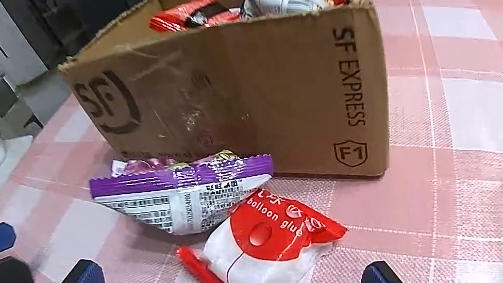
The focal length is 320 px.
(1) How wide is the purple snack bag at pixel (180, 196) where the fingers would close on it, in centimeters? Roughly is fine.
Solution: approximately 4 centimeters
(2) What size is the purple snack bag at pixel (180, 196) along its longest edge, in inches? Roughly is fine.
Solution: approximately 3 inches
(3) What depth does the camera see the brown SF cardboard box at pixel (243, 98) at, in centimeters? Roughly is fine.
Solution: approximately 17 centimeters
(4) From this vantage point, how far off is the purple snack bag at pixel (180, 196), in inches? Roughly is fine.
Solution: approximately 7 inches
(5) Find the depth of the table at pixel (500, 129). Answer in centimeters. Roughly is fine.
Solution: approximately 17 centimeters
